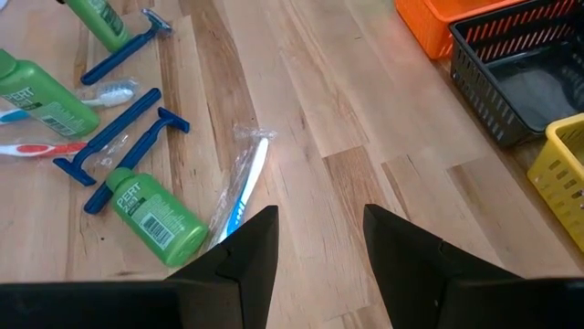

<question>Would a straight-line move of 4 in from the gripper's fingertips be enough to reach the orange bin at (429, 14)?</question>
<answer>No</answer>
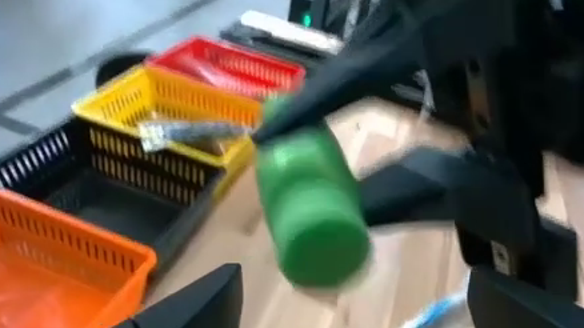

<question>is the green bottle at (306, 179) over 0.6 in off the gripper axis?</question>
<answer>Yes</answer>
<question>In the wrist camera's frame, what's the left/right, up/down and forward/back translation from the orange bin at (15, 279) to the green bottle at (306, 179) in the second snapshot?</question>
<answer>8.6 in to the right, 2.2 in up and 8.0 in back</answer>
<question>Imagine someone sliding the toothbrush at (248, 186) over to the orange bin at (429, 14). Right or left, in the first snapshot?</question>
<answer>Right</answer>
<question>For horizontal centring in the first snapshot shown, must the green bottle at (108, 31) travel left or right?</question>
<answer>Right</answer>
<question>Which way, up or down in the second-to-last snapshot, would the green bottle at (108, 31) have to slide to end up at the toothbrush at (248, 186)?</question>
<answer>Down</answer>
